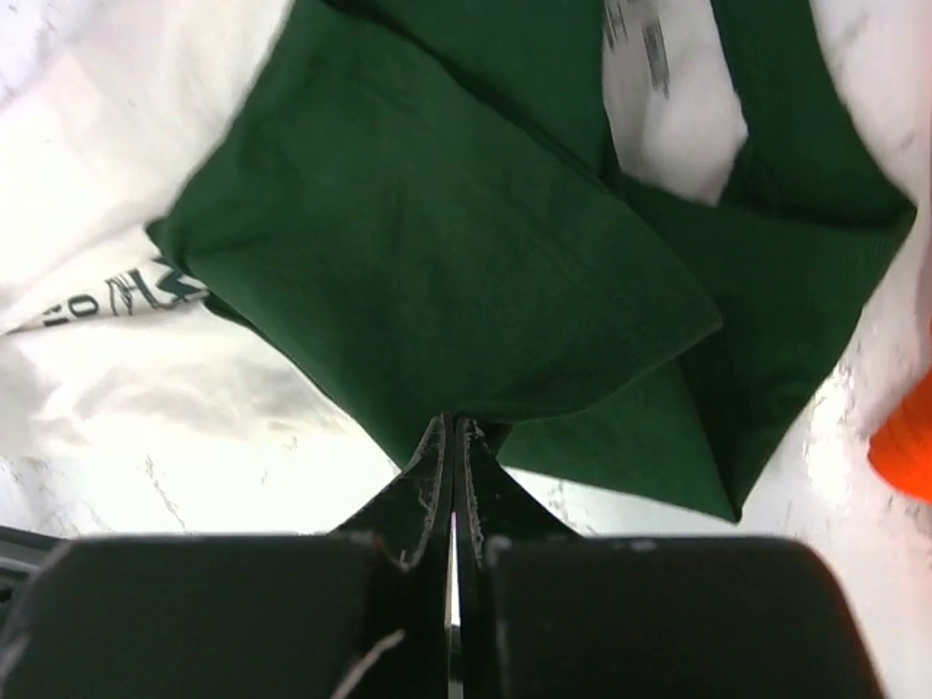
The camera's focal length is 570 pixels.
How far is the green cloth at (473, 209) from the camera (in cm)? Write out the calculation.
Actual size ≈ 24.4 cm
Edges: (205, 164), (879, 278)
Size in pixels = √((879 − 205)² + (278 − 164)²) = 684 px
Distance from the camera = focal length × actual size / size in pixels = 570 × 24.4 / 684 = 20.3 cm
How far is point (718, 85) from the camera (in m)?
0.172
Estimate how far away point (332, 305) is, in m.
0.232
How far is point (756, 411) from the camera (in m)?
0.189
